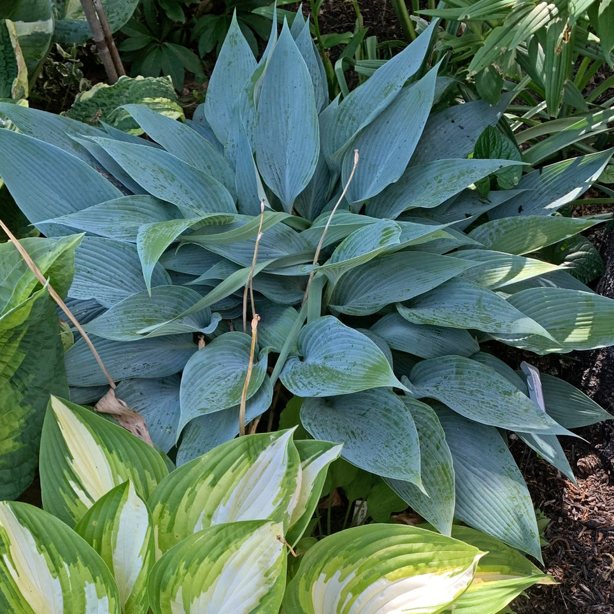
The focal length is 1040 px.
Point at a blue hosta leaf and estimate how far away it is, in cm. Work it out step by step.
Pixel: (286, 123)
Edges: (285, 24), (286, 211)
Size in the image = √((286 − 285)² + (211 − 24)²) = 187 px
True size ≈ 26.3 cm
Distance from the camera = focal length × true size ÷ size in the image = 1040 × 26.3 ÷ 187 = 146.3 cm
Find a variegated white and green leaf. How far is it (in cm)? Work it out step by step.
Pixel: (90, 460)
Edges: (41, 452), (167, 471)
Size in the image = √((167 − 41)² + (471 − 452)²) = 127 px
True size ≈ 14.9 cm
Distance from the camera = focal length × true size ÷ size in the image = 1040 × 14.9 ÷ 127 = 122.0 cm
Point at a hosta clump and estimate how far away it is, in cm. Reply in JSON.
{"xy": [334, 304], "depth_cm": 139.8}
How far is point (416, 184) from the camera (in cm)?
145.5
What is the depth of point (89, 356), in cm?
135.4
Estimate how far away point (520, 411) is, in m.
1.303
